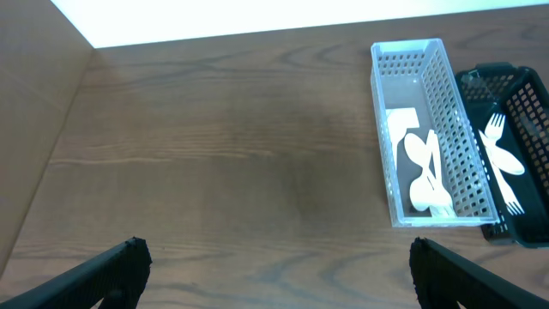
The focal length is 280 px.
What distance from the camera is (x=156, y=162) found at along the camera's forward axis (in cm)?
57.6

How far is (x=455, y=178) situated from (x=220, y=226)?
16.10 inches

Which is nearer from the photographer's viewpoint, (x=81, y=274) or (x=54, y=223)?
(x=81, y=274)

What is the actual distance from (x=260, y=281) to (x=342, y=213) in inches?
7.05

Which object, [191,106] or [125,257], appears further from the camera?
[191,106]

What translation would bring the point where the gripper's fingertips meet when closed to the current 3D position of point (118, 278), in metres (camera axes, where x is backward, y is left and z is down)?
(0.016, 0.044, 0.002)

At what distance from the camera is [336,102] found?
58.2cm

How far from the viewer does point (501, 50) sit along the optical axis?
588 millimetres

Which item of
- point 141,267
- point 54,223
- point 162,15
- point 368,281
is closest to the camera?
point 141,267

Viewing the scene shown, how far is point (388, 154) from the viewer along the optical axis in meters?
0.431

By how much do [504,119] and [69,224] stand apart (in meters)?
0.846

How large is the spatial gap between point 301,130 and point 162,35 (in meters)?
0.460

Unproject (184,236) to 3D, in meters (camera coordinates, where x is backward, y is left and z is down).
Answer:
(-0.500, 0.164, 0.147)

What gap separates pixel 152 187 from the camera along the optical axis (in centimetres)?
55.2

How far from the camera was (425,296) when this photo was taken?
0.086 metres

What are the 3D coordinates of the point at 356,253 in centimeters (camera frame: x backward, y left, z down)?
(-45.3, -13.1, 16.1)

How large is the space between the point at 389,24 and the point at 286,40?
246mm

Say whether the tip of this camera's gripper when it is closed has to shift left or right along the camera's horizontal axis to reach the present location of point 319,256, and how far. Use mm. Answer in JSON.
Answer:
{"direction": "right", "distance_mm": 73}

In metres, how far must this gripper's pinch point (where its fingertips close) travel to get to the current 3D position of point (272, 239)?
0.400

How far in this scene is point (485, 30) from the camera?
0.616 meters

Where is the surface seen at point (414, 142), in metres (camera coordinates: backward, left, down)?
(-0.504, -0.252, -0.023)

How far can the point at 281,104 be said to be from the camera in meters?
0.598

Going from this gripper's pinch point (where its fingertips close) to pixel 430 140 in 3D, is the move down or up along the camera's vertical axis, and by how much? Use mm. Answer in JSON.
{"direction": "up", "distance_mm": 61}

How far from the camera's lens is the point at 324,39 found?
66.4 centimetres

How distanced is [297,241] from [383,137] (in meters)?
0.238

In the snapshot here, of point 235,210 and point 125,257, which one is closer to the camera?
point 125,257

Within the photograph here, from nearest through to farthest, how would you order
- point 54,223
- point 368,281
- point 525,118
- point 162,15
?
1. point 368,281
2. point 525,118
3. point 54,223
4. point 162,15
